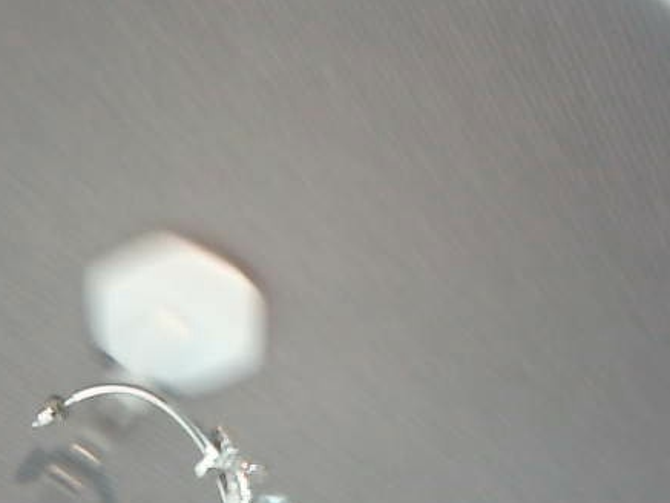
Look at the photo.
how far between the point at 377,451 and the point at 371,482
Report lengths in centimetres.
Around 0.8cm
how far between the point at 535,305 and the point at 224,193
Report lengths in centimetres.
Around 6.1cm
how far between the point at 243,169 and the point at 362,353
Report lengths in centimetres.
Around 4.2cm
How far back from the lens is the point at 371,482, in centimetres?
Around 14.5cm
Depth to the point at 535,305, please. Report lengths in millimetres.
Around 131mm
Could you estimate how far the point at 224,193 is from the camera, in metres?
Around 0.123m
